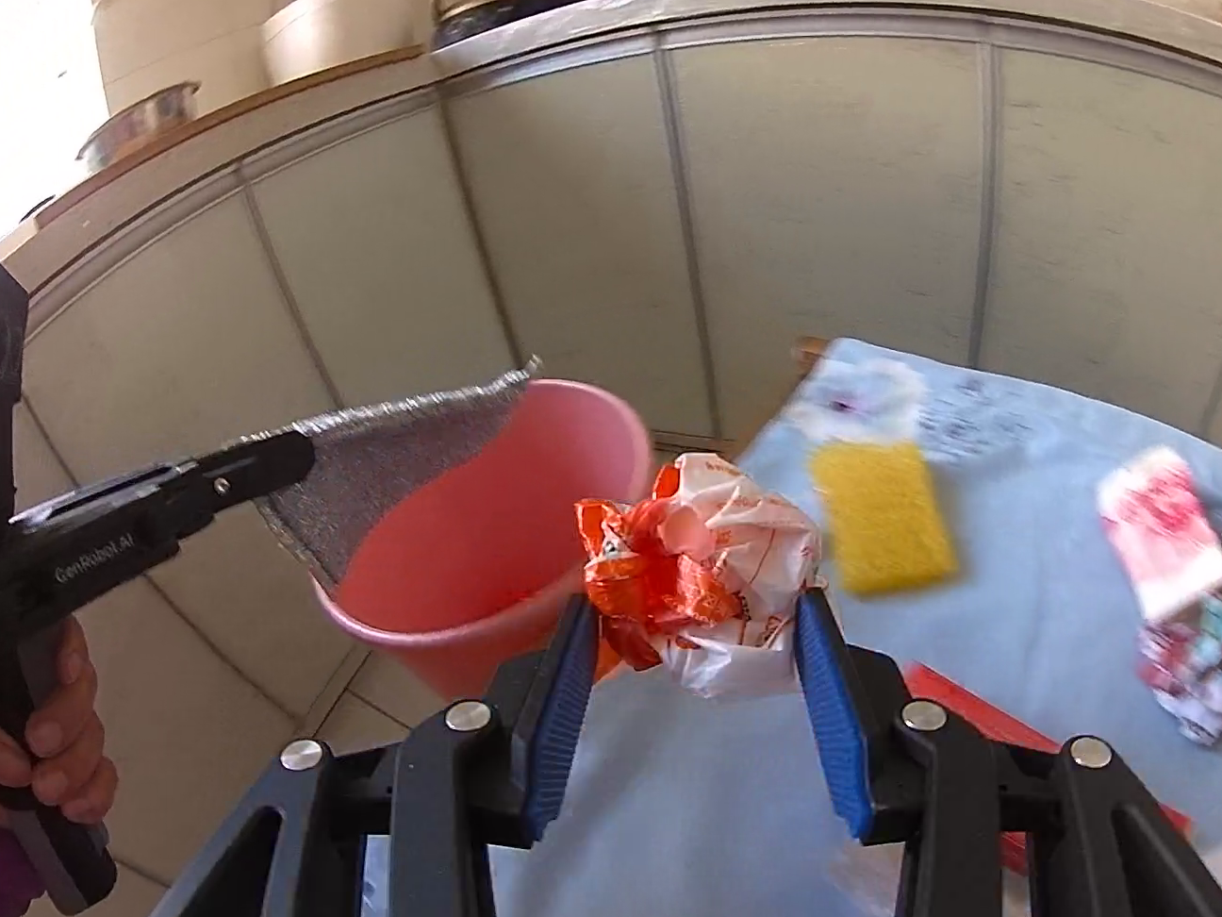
Prompt: If the orange-and-white wrapper is towed to the left on screen, is it being pulled toward the yellow sponge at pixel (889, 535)? Return JSON.
Response: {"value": "no"}

Prompt: A robot computes the horizontal offset from the orange-and-white wrapper to the yellow sponge in image pixels, with x increasing rightward. Is that offset positive or negative? Return JSON.
Response: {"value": "positive"}

Prompt: Suppose a laser rangefinder on the camera measures both. Which reflection returns later, the orange-and-white wrapper or the yellow sponge? Return JSON.
Response: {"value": "the yellow sponge"}

Prompt: Starting at the camera, which would the arm touch after the shorter straight move, the yellow sponge or the orange-and-white wrapper? Return JSON.
Response: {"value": "the orange-and-white wrapper"}

